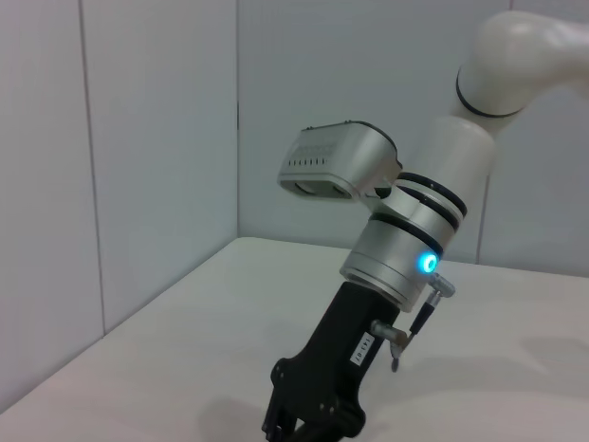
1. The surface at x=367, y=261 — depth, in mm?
411 mm
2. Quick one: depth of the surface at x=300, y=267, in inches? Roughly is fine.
34 in
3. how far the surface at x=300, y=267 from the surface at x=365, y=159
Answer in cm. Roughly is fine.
48 cm
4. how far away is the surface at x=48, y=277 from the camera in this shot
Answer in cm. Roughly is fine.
54 cm
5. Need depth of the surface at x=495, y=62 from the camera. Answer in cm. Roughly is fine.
41 cm
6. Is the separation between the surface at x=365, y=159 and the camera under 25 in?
yes
